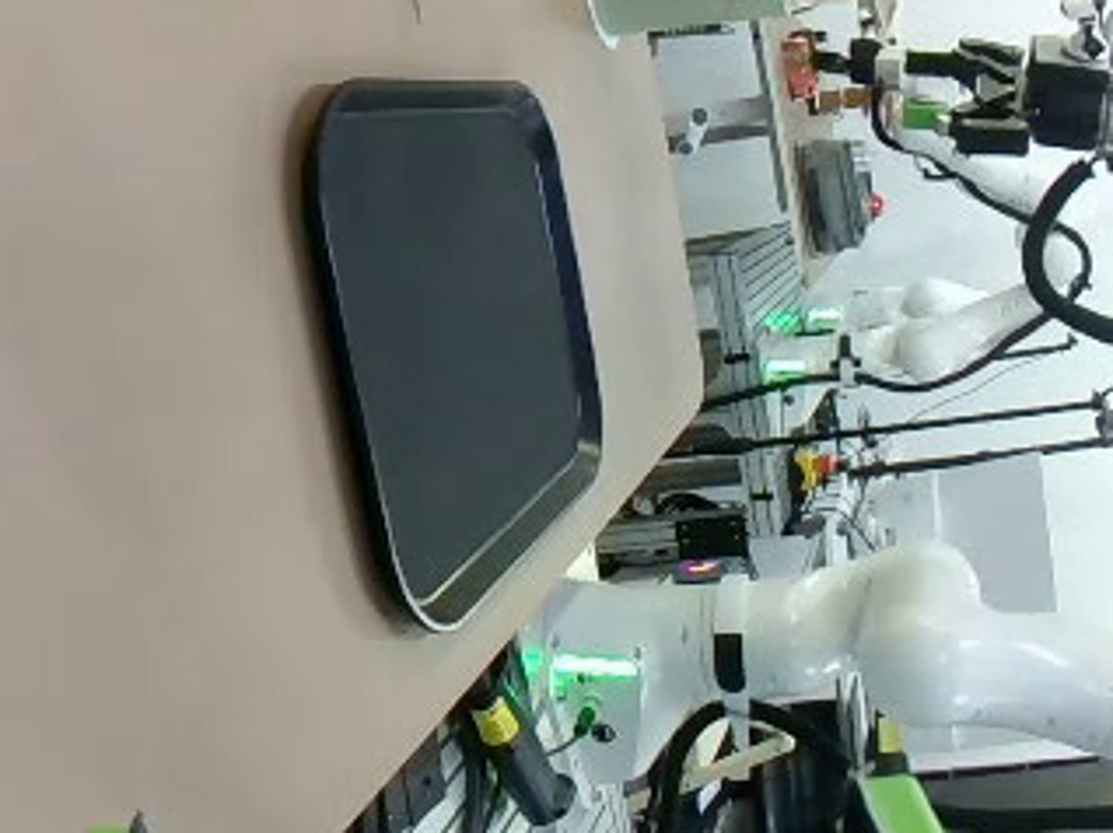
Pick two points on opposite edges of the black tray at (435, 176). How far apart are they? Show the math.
True size ≈ 27.9 cm
Edge pixels: (413, 84), (504, 573)
Size in the image = √((504 − 413)² + (573 − 84)²) = 497 px
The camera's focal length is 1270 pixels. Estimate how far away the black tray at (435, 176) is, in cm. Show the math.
Depth = focal length × true size / size in the image = 1270 × 27.9 / 497 = 71.3 cm
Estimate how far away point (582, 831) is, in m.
1.165
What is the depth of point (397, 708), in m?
0.581
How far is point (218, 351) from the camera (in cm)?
47.4
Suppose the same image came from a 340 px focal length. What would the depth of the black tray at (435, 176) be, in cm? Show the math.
Depth = focal length × true size / size in the image = 340 × 27.9 / 497 = 19.1 cm
